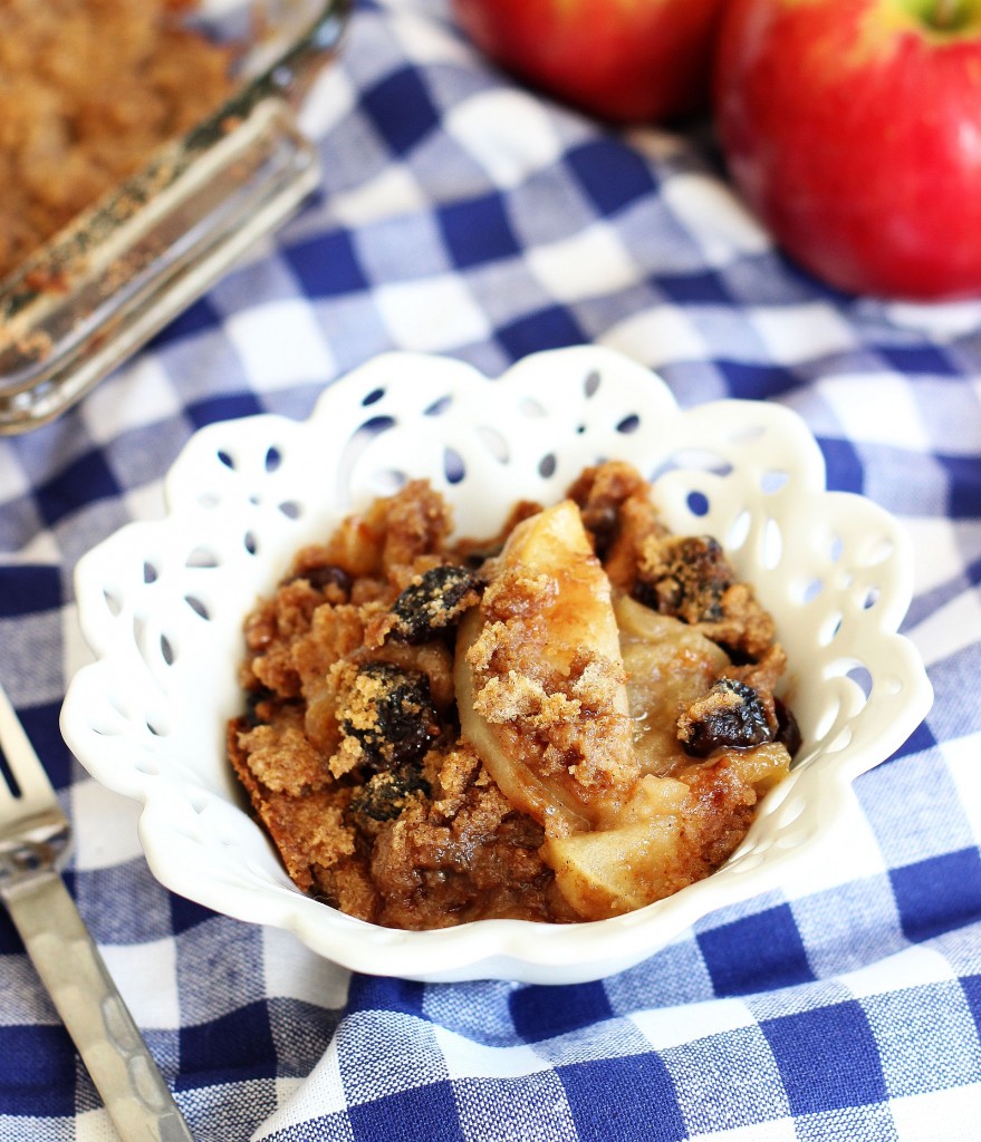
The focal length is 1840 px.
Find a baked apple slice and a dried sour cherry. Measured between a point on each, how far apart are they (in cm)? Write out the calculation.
Baked apple slice: at (548, 676), depth: about 31.3 cm
Dried sour cherry: at (390, 715), depth: about 31.6 cm
Offset across the image: about 2.8 cm
Depth offset = 31.6 - 31.3 = 0.3 cm
Total distance = sqrt(offset across the image^2 + depth offset^2) = sqrt(2.8^2 + 0.3^2) = 2.8 cm
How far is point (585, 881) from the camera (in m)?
0.301
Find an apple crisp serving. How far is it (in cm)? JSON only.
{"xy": [511, 709], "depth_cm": 30.6}
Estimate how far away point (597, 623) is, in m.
0.318
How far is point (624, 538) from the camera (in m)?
0.354
